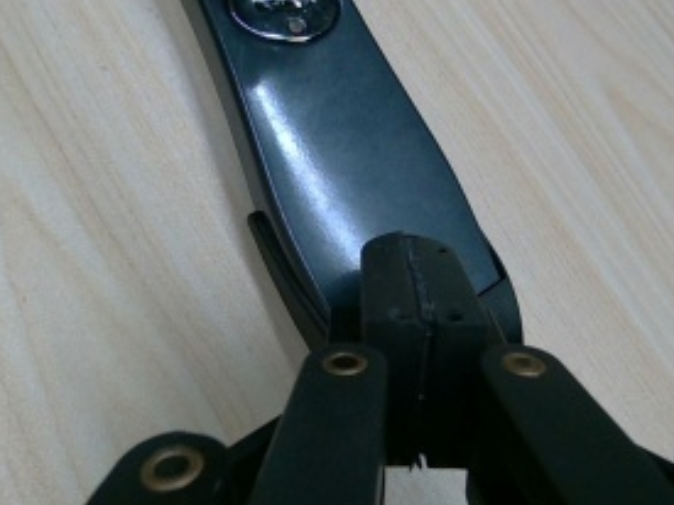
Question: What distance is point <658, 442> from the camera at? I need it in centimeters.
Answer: Around 14 centimetres.

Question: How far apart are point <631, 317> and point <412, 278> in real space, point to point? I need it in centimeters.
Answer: Best guess: 10 centimetres.

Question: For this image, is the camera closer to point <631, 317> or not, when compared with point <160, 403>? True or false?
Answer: false

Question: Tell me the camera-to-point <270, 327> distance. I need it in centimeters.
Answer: Maybe 12 centimetres.

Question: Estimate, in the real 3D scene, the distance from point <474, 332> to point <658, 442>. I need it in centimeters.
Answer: ~10 centimetres

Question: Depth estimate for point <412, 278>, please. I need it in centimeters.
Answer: It's about 9 centimetres away.

